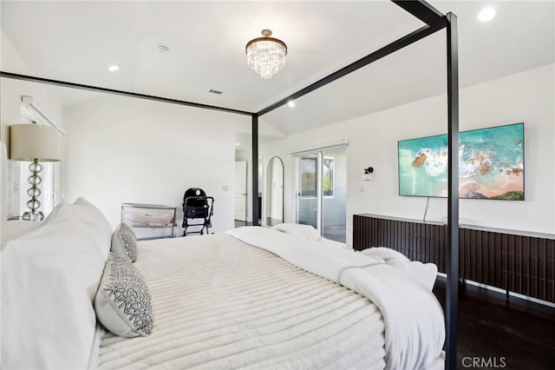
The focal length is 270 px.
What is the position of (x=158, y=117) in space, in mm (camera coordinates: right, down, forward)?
(-2388, -1346, 5348)

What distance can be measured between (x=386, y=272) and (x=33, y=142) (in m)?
3.14

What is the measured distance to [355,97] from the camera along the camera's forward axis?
14.1ft

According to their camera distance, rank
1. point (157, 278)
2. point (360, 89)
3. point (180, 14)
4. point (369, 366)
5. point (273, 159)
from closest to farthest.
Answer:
point (369, 366)
point (157, 278)
point (180, 14)
point (360, 89)
point (273, 159)

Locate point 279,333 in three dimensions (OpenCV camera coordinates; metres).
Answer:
(0.01, 0.54, 0.97)

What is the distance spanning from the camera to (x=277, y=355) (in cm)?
90

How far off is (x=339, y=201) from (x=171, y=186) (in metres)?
3.57

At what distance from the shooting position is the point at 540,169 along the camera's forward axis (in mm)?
2711

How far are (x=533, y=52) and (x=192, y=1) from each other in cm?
323

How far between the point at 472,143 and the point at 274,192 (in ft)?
16.2

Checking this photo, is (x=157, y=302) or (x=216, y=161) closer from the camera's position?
(x=157, y=302)

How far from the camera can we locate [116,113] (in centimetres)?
503

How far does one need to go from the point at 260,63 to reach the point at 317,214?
3.94 m

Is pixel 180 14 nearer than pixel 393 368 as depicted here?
No

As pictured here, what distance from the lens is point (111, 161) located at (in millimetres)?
4988

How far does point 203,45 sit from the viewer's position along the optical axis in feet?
9.50

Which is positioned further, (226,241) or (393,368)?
(226,241)

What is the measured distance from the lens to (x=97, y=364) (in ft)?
2.54

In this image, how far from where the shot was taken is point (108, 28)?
8.05ft

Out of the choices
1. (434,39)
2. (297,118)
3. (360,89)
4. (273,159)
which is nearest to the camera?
(434,39)

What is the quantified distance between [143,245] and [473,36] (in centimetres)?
361

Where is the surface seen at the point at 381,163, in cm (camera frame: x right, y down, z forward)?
(171, -35, 437)

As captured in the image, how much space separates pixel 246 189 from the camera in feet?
26.3
